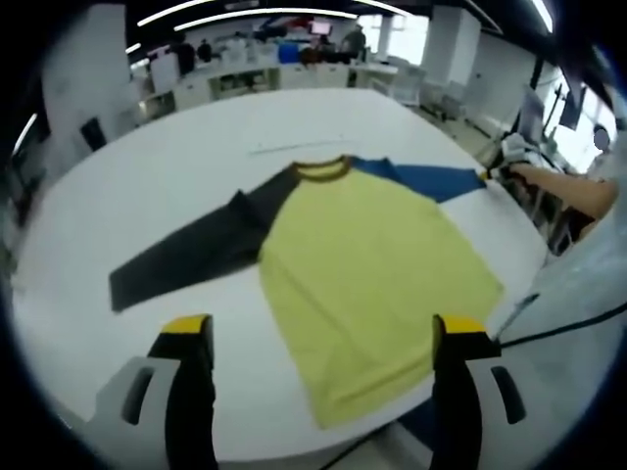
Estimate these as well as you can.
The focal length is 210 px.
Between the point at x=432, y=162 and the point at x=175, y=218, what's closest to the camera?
The point at x=175, y=218
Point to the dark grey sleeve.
x=196, y=250
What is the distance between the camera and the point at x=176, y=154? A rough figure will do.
469 millimeters
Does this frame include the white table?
Yep
